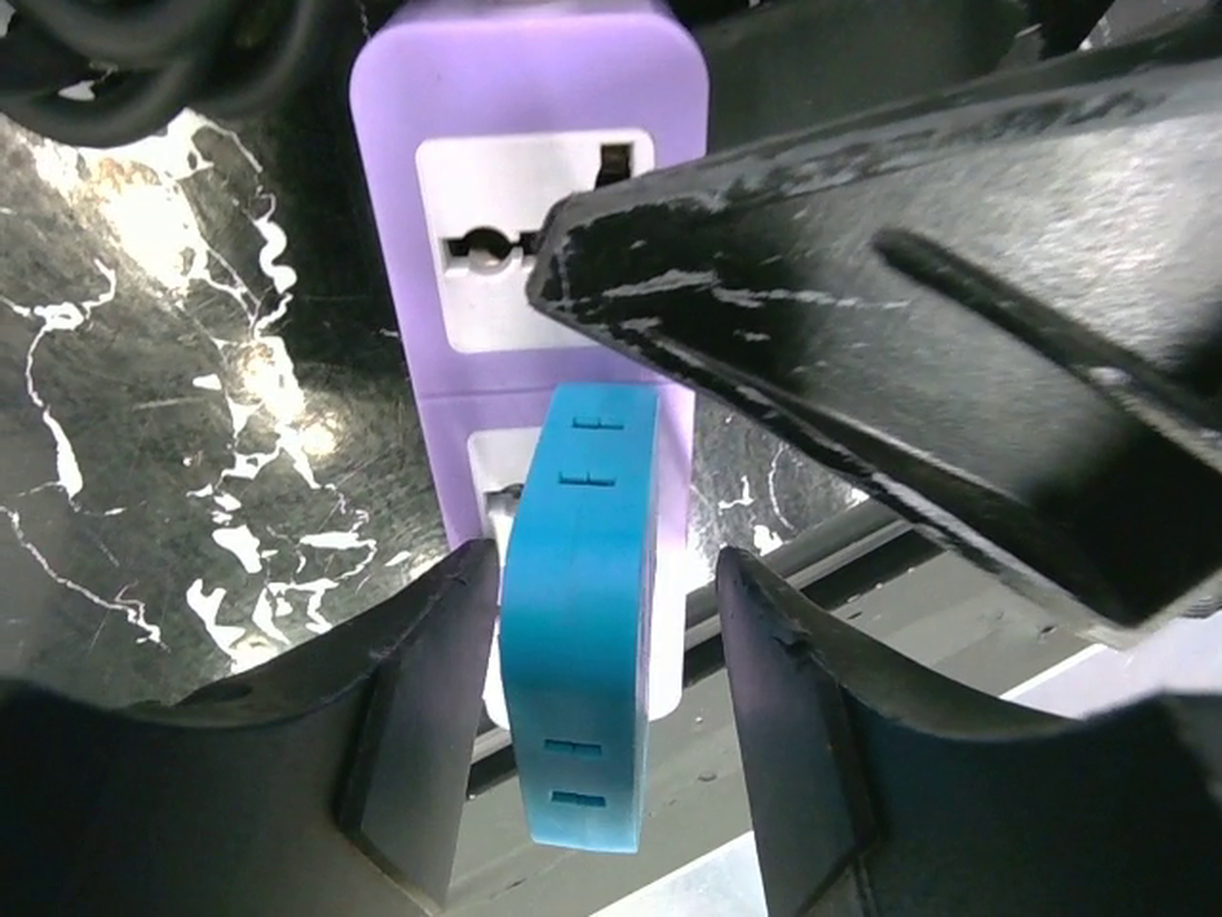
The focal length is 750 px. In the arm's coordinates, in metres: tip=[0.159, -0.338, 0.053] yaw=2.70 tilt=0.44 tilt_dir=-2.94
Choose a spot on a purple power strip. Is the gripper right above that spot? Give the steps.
Purple power strip: at (455, 67)
Going straight down, the gripper lands at: (546, 452)
Offset right in the image ≈ -0.020 m
Offset up in the image ≈ 0.088 m
Image right, in the arm's axes = (cos(yaw), sin(yaw)) = (cos(2.70), sin(2.70)) = (-0.904, 0.427)
Image up, in the arm's axes = (-sin(yaw), cos(yaw)) = (-0.427, -0.904)
Move = offset right × image right + offset up × image up = -0.020 × (-0.904, 0.427) + 0.088 × (-0.427, -0.904) = (-0.019, -0.088) m
Target = tip + move = (0.159, -0.338) + (-0.019, -0.088) = (0.140, -0.426) m
Length of the move = √((-0.019)² + (-0.088)²) = 0.090 m
Lined up (within 0.02 m)? 0.090 ≥ 0.02, so no
